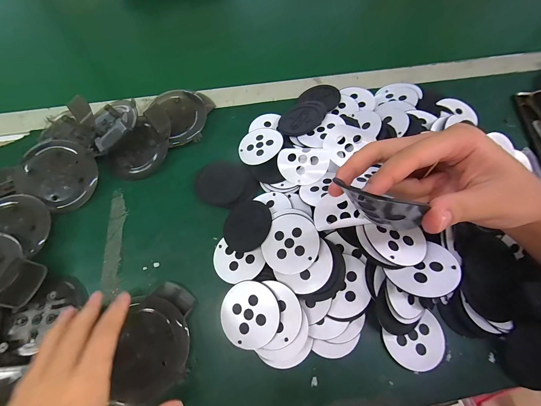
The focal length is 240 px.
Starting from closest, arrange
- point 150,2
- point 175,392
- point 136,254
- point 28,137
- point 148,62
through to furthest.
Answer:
1. point 175,392
2. point 136,254
3. point 28,137
4. point 150,2
5. point 148,62

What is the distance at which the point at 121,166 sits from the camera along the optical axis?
0.31 metres

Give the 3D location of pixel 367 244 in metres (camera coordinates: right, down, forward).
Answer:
(0.091, 0.038, 0.223)

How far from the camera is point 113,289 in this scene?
0.27 metres

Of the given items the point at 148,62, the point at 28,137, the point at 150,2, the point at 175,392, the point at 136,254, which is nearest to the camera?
the point at 175,392

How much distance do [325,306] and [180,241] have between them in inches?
7.08

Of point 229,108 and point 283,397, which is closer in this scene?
point 283,397

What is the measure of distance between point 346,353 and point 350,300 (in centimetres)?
5.5

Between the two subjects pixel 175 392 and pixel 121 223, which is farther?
pixel 121 223

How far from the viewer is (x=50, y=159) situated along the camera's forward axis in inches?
11.66

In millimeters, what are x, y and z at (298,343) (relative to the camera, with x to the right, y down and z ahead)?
(27, 136, 233)

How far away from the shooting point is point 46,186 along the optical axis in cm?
29.2

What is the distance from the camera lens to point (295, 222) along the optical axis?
0.26 m

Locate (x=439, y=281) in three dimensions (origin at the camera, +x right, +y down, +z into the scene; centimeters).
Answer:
(14.9, 6.9, 21.2)

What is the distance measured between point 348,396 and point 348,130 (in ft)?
0.93

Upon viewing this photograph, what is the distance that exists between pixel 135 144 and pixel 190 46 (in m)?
0.67

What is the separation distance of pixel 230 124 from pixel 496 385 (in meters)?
0.42

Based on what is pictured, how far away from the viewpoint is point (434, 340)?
0.25 m

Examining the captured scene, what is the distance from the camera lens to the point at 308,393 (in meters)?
0.23

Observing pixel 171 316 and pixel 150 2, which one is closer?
pixel 171 316

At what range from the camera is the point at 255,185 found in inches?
12.19

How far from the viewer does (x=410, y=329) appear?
25.1 cm

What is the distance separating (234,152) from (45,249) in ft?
0.80
